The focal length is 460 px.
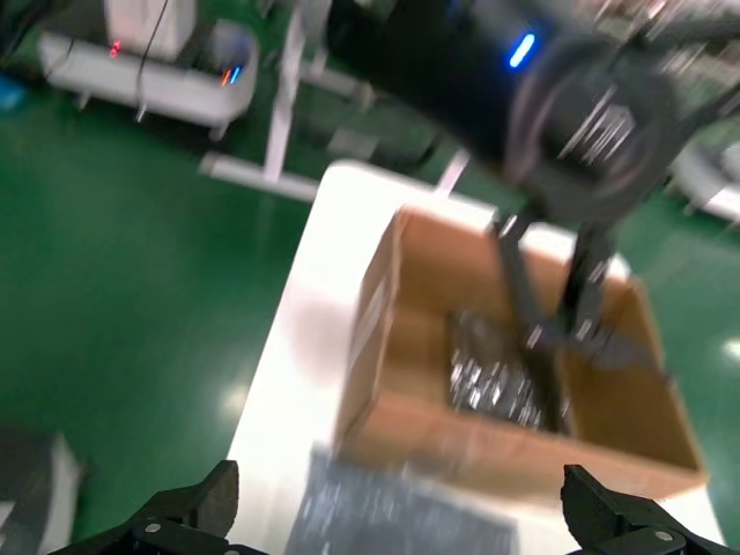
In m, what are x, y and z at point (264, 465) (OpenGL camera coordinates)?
(-0.104, -0.177, -0.432)

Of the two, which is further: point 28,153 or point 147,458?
point 28,153

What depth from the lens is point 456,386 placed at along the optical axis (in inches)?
20.51

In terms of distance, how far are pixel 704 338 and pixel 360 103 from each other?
200.5cm

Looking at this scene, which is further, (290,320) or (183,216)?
(183,216)

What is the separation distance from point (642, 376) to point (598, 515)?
0.417 meters

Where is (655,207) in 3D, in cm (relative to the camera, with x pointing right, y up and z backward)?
(171.2, 44.2, -272.0)

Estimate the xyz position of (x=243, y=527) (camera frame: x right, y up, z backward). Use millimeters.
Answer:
(-114, -218, -395)

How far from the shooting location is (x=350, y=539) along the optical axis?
41.1 centimetres

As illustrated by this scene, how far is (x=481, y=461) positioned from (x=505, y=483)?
0.061 m

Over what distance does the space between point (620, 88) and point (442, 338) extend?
443mm

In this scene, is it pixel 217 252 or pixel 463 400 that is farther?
pixel 217 252

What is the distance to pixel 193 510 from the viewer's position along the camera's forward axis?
0.378ft

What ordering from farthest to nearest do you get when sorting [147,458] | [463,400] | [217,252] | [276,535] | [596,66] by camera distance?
1. [217,252]
2. [147,458]
3. [463,400]
4. [276,535]
5. [596,66]

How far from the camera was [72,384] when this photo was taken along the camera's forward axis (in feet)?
3.560

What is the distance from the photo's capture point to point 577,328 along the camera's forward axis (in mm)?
246

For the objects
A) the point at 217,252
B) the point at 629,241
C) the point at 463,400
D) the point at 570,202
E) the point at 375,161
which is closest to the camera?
the point at 570,202

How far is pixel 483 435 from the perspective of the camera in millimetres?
355

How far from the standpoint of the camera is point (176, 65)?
5.102 feet

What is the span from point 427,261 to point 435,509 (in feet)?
0.871

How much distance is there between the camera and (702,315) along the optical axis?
215.6 centimetres

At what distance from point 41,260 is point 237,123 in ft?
3.133

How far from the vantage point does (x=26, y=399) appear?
1033 mm
